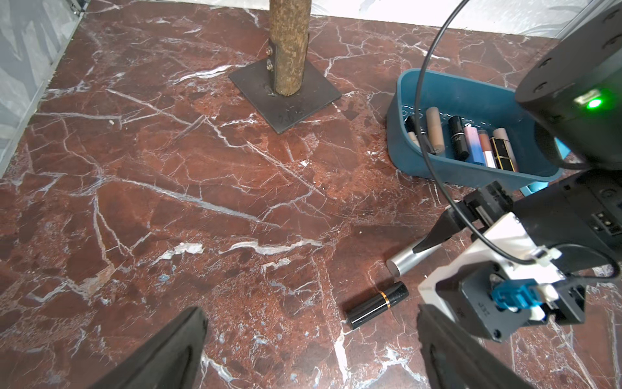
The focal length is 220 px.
- Estimate how far the silver lipstick at [408, 257] sits to the left or right of the gripper tips.
- 12.3 cm to the right.
- For the black lipstick at [376, 305], what's the left/right correction for the gripper?
- 7.5 cm to the right.
- How much farther forward along the tool axis is the black lipstick at [376, 305] than the fingertips?
- 10.2 cm.
- Along the approach direction, how far must the gripper still advance to reach the silver lipstick at [408, 257]?
- 14.4 cm.
